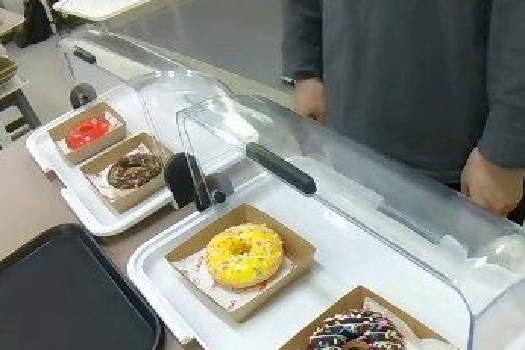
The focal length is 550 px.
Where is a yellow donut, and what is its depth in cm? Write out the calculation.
Position in the image: (243, 253)
Edges: (208, 256), (281, 256)
Span in the image = 281 − 208 = 73 px
Actual span ≈ 8.9 cm
Distance from the camera = focal length × actual span / span in the image = 550 × 8.9 / 73 = 67.1 cm
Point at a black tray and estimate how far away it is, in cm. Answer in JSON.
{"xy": [52, 334], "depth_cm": 63.3}
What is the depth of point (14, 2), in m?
5.225
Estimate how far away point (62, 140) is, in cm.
99.5
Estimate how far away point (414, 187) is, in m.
0.450
